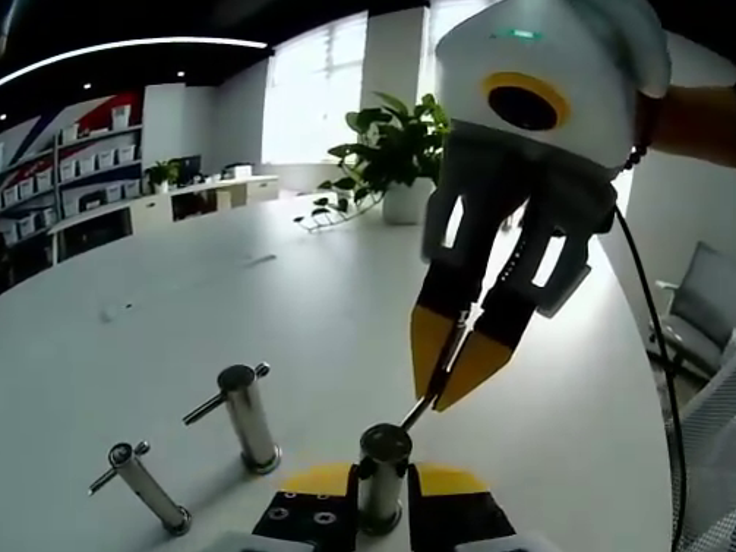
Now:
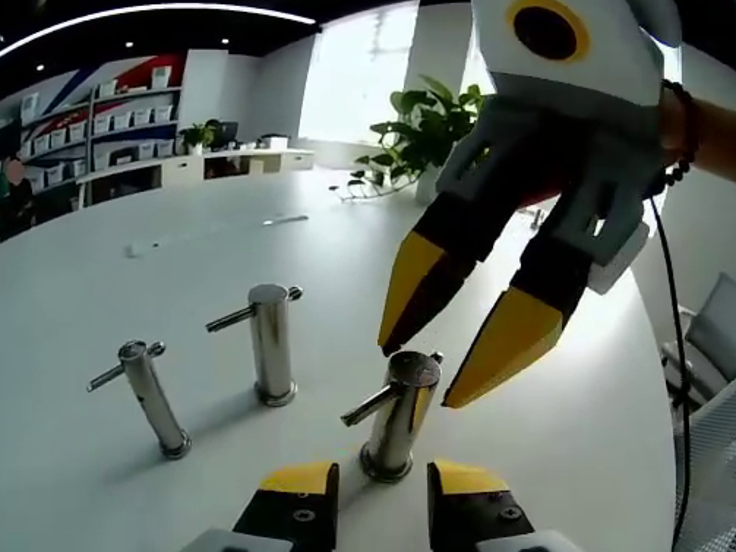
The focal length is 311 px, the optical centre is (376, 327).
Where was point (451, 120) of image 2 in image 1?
[409, 133]
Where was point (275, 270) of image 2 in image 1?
[250, 320]
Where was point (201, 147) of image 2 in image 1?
[167, 184]
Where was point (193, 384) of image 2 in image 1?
[184, 457]
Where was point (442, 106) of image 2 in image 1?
[398, 120]
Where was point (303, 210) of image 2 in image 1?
[271, 248]
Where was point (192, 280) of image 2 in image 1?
[168, 342]
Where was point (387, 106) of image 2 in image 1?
[343, 125]
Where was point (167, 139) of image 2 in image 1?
[133, 179]
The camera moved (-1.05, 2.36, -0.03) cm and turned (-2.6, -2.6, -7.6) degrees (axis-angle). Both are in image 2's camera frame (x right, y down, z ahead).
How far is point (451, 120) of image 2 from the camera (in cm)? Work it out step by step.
Same point in image 1: (409, 133)
Lens distortion: too large to triangulate
Depth by eye ≈ 62.5 cm
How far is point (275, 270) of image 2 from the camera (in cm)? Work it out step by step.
Same point in image 1: (250, 320)
Lens distortion: too large to triangulate
Depth by eye ≈ 30.6 cm
